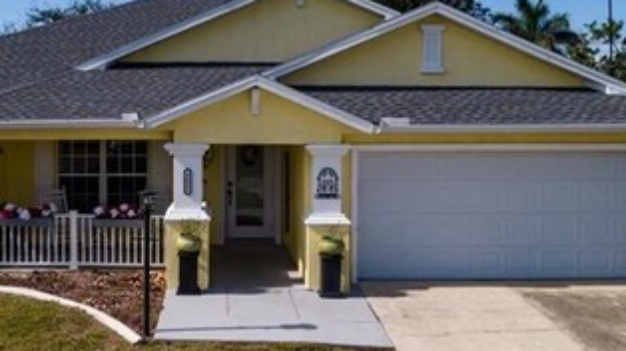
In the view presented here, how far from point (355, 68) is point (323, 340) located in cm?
598

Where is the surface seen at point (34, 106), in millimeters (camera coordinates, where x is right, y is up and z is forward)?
(-4848, 1177, 11706)

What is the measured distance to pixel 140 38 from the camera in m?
15.1

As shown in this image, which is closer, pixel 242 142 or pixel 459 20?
pixel 242 142

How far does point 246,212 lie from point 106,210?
3.67 meters

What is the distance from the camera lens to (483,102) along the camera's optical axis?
41.7 feet

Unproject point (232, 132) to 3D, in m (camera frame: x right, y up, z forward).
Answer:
(-1.27, 0.67, 10.91)

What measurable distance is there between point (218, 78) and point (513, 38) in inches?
220

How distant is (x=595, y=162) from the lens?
1250 cm

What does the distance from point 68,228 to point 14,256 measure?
1040 millimetres

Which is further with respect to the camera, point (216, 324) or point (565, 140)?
point (565, 140)

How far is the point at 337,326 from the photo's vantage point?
9.60 meters

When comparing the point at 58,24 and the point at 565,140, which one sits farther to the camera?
the point at 58,24

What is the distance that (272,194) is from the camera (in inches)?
596

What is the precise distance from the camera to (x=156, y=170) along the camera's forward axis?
13.9 meters

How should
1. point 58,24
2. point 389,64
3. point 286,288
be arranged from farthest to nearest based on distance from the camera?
1. point 58,24
2. point 389,64
3. point 286,288

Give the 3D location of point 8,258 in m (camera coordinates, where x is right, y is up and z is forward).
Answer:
(-5.25, -1.45, 11.76)

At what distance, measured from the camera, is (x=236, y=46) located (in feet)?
49.4

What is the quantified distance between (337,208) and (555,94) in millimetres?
4977

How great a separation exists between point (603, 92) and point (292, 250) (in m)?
6.43

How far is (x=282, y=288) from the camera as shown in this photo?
1136 cm

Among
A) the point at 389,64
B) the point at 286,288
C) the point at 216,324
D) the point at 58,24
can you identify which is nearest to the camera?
the point at 216,324

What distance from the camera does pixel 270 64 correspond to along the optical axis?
1507cm
